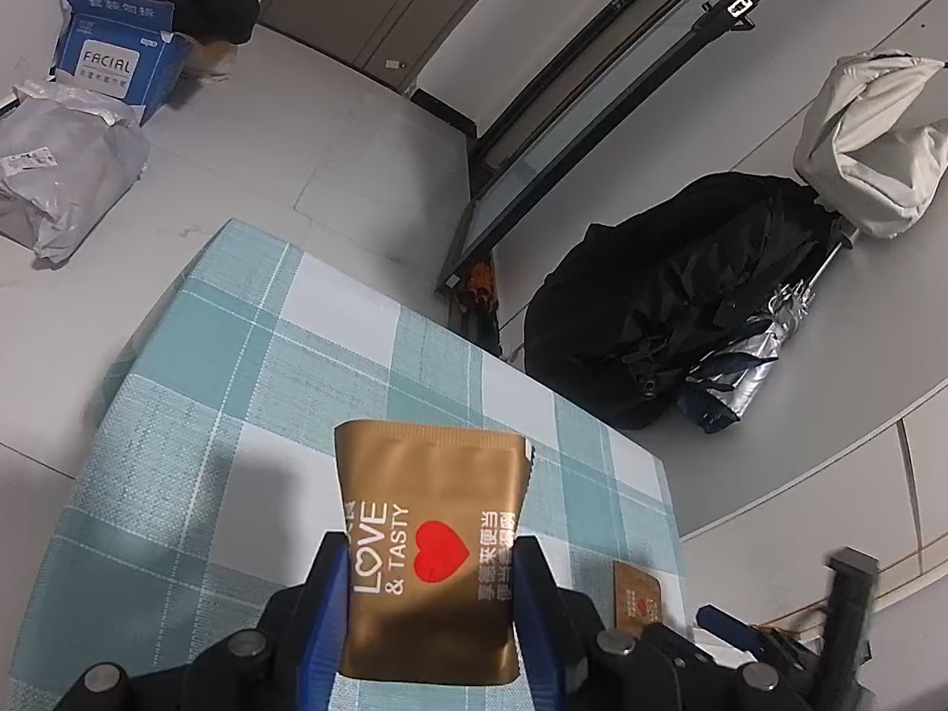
[INFO] the gold snack packet depth value (millimetres): 108
[INFO] the checked table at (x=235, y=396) depth value (millimetres): 222
[INFO] the gold snack packet width (millimetres): 36
